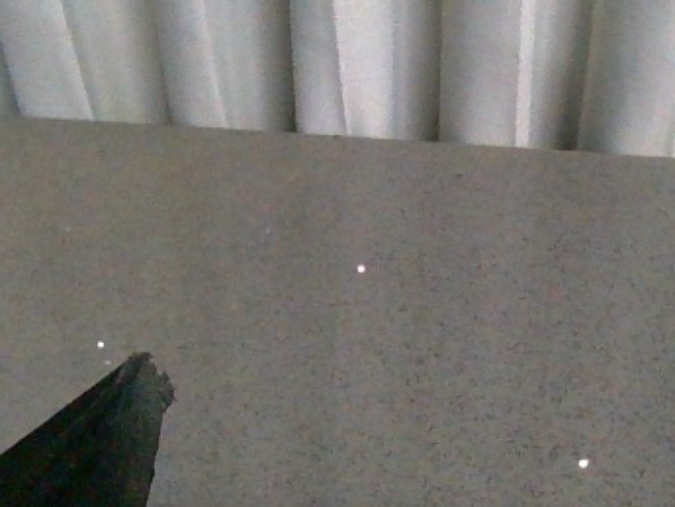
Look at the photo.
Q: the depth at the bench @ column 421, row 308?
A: 0.511 m
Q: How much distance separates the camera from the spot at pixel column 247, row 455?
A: 0.412 m
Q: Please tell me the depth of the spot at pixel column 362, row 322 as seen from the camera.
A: 0.502 m
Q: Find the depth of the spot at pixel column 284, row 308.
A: 0.517 m
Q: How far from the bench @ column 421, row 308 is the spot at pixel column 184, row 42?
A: 0.353 m
